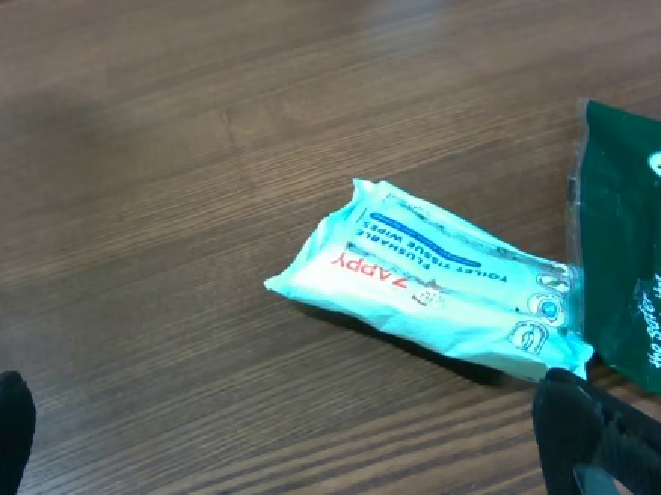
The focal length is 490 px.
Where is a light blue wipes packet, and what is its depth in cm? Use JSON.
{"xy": [397, 266], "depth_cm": 19.4}
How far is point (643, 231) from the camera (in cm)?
20.8
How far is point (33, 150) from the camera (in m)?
0.326
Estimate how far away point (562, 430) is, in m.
0.083
